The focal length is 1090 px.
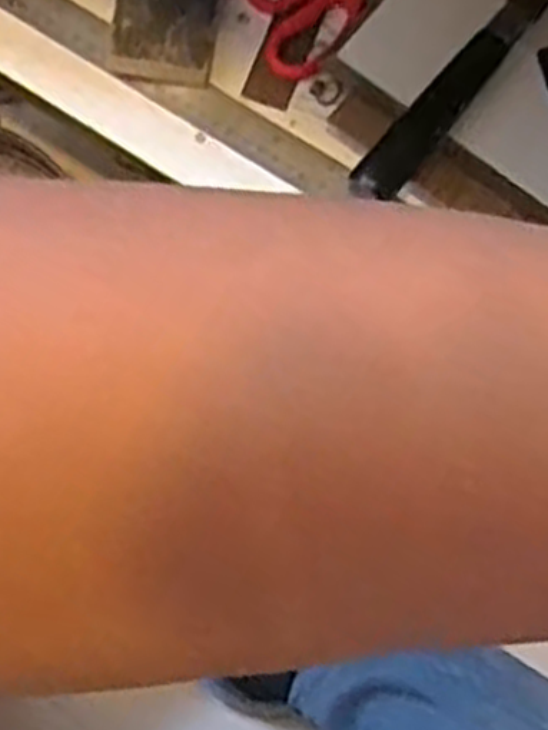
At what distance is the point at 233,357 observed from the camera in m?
0.153

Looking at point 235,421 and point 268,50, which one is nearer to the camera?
point 235,421

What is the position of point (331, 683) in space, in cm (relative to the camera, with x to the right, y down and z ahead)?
(3.2, 17.8, 60.1)

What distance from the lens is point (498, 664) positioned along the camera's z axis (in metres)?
0.610

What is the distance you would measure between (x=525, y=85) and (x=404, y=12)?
7.8cm

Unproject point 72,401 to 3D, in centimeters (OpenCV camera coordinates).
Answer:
(-2.7, 0.5, 14.7)

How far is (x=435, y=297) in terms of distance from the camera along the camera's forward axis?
159 millimetres

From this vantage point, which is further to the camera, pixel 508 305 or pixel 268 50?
pixel 268 50

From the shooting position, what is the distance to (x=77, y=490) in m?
0.149

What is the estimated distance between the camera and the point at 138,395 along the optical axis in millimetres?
149

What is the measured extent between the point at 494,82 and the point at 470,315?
0.479 m

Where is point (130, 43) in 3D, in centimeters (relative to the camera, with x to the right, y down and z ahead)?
(-8.2, -18.2, 63.5)

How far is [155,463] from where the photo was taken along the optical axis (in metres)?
0.152

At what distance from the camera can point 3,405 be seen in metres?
0.145

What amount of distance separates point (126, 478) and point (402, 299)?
0.047 meters

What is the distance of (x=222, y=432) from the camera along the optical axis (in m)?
0.154

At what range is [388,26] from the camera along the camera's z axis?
61.9cm

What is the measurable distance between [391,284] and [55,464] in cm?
5.4

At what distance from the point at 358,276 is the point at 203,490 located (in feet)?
0.123
